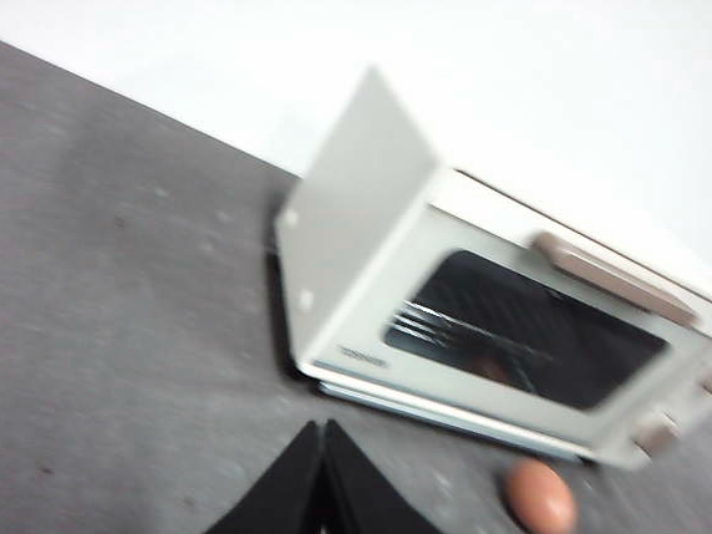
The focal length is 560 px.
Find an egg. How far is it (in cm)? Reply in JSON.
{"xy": [542, 503], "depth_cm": 42.5}
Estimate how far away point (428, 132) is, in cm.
33.9
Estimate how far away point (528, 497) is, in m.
0.432
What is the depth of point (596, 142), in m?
0.782
